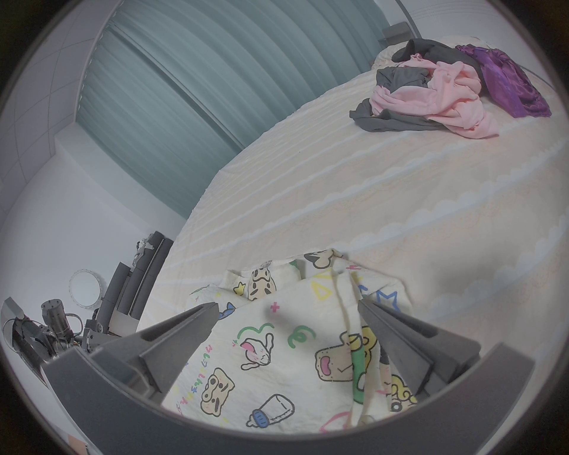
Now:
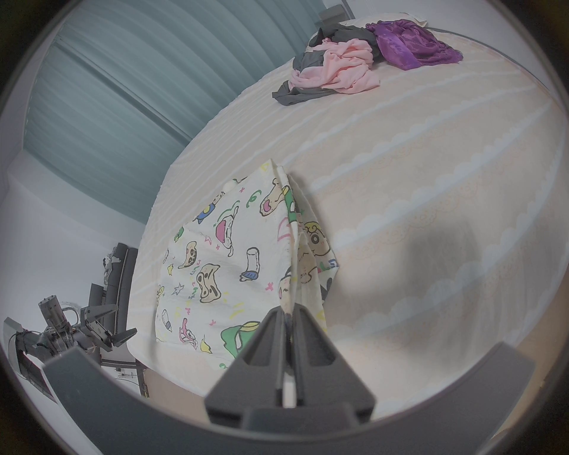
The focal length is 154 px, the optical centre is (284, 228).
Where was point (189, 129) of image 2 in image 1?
[243, 138]
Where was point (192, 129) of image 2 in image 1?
[246, 139]
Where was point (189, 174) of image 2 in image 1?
[234, 190]
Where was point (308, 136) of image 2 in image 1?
[424, 198]
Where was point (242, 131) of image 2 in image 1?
[305, 155]
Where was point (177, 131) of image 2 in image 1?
[231, 137]
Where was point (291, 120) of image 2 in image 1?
[385, 157]
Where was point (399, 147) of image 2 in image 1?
out of view
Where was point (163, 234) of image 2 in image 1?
[193, 253]
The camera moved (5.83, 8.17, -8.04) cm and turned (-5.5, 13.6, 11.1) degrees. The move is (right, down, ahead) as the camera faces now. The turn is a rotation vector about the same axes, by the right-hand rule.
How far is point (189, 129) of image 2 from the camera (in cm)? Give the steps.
Match in image 1: (243, 138)
Lens distortion: too large to triangulate
Depth ≈ 114.5 cm
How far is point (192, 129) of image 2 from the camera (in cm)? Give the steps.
Match in image 1: (246, 139)
Lens distortion: too large to triangulate
Depth ≈ 115.6 cm
